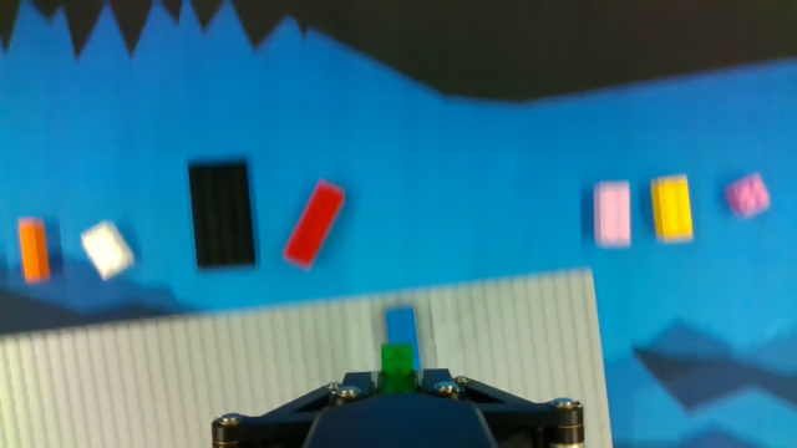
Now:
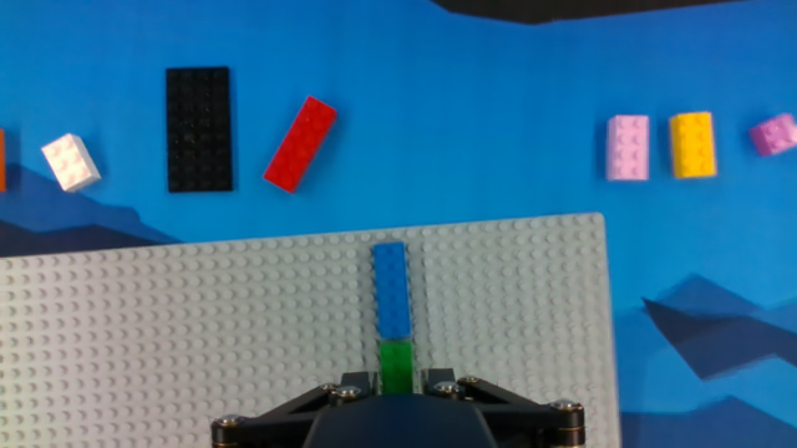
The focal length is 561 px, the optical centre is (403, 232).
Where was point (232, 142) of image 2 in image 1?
[252, 222]
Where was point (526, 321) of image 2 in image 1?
[526, 371]
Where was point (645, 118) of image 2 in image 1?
[627, 184]
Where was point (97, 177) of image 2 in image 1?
[133, 260]
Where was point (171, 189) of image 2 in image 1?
[200, 267]
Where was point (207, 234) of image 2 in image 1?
[234, 306]
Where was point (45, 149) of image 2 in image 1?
[85, 239]
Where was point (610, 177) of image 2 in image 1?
[598, 239]
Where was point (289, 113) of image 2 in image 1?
[303, 193]
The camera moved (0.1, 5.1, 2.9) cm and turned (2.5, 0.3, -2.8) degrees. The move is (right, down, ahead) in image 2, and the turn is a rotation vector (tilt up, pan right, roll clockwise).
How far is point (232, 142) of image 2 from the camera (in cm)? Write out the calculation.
In image 1: (252, 222)
Lens distortion: small
Without the rotation = (252, 222) rotated by (-2.5, -0.3, 2.8) degrees = (249, 239)
Parallax in y = 239 − 142 = 97 px
Pixels from centre = 239 − 232 = 7 px
Depth = (focal length × move down − pixels from centre × move ahead) / parallax = (561 × 5.1 − 7 × 2.9) / 97 = (2861.1 − 20.3) / 97 = 2840.8 / 97 = 29.3 cm
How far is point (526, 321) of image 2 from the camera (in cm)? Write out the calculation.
In image 1: (526, 371)
Lens distortion: small
Without the rotation = (526, 371) rotated by (-2.5, -0.3, 2.8) degrees = (517, 403)
Parallax in y = 403 − 321 = 82 px
Pixels from centre = 403 − 232 = 171 px
Depth = (focal length × move down − pixels from centre × move ahead) / parallax = (561 × 5.1 − 171 × 2.9) / 82 = (2861.1 − 495.9) / 82 = 2365.2 / 82 = 28.8 cm
